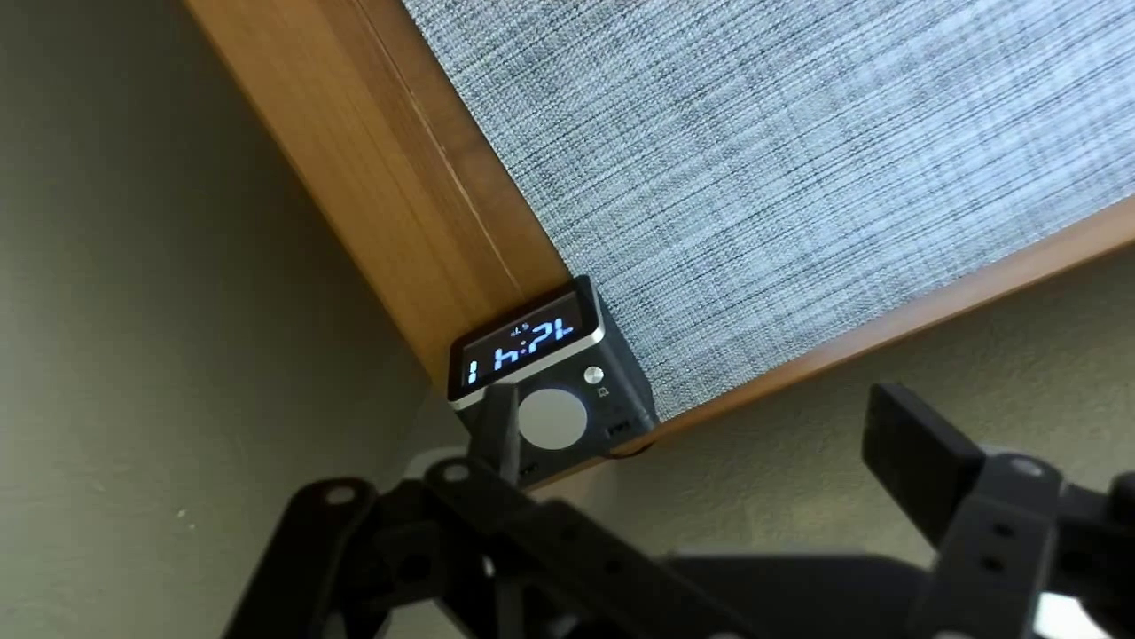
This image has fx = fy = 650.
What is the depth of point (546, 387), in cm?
36.0
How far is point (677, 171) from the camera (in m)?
0.375
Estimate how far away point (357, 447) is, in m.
0.758
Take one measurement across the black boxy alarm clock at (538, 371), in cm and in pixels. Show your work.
True span ≈ 10.1 cm
Endpoints: (508, 313), (584, 460)
Span in the image = √((584 − 508)² + (460 − 313)²) = 165 px
